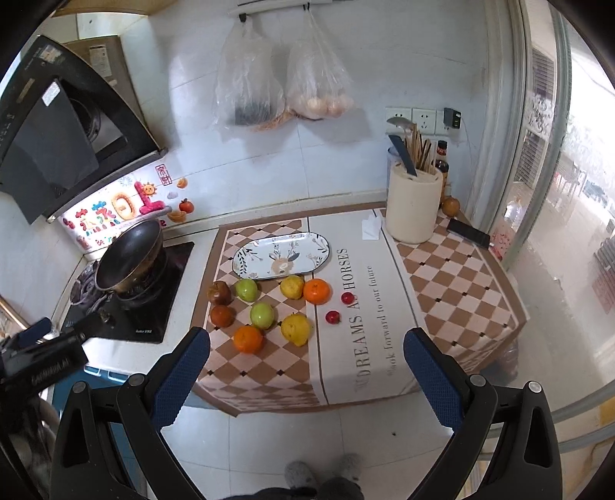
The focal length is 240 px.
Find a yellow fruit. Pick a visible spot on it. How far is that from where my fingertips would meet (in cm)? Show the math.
Where the fingertips would meet: at (308, 326), depth ≈ 12.9 cm
Yellow fruit: at (295, 325), depth ≈ 47.9 cm
Ahead = object depth − fingertip depth = 47.9 − 12.9 = 35.0 cm
Right of the fingertips ≈ -2.3 cm
Down from the fingertips ≈ 9.7 cm
Straight-line distance = √(ahead² + right² + down²) = √(35.0² + (-2.3)² + 9.7²) = 36.4 cm
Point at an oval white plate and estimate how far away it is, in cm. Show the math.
Location: (302, 252)
Edges: (232, 263), (329, 249)
Size in pixels = √((329 − 232)² + (263 − 249)²) = 98 px
True size ≈ 28.2 cm
Distance from the camera = focal length × true size / size in pixels = 240 × 28.2 / 98 = 69.1 cm
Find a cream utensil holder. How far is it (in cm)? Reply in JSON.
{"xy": [413, 202], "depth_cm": 55.9}
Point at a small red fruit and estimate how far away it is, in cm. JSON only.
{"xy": [334, 318], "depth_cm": 51.4}
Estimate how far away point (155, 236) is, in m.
0.69
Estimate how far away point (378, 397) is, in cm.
59.9
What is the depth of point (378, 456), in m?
0.82
